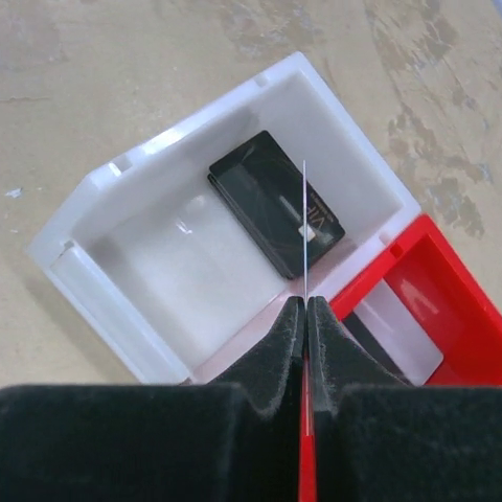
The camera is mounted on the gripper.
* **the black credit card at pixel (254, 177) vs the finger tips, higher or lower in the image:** higher
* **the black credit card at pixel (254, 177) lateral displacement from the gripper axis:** left: 3.7 centimetres
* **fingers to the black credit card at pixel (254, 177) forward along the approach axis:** 15.5 centimetres
